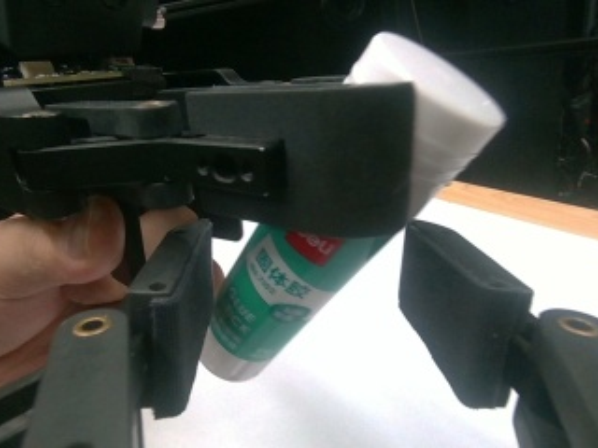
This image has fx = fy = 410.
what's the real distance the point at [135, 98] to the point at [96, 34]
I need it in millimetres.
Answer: 27 millimetres
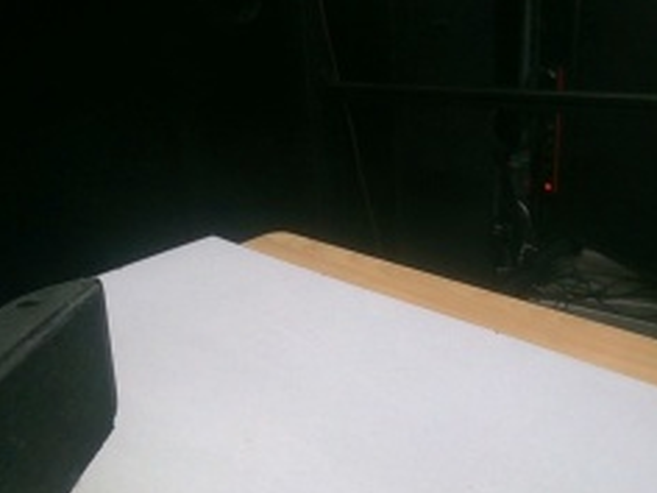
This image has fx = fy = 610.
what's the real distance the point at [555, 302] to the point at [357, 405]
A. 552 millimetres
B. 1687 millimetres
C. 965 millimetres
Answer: B.
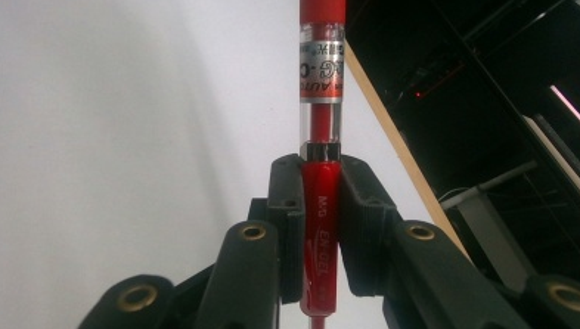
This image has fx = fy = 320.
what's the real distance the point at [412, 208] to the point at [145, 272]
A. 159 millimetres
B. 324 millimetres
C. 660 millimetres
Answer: B.
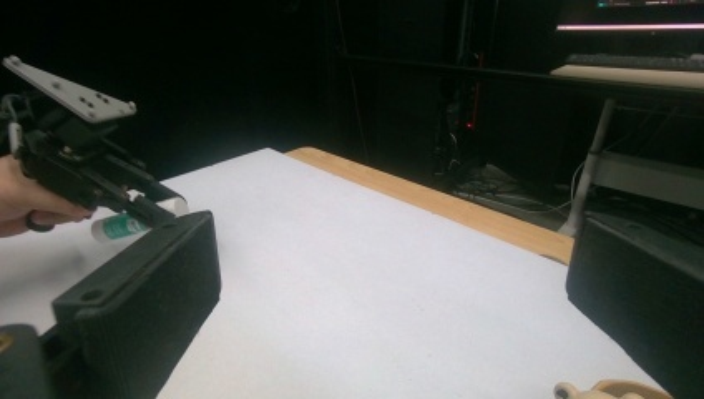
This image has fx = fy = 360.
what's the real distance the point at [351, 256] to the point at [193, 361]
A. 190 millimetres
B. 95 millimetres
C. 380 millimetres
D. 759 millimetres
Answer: A.
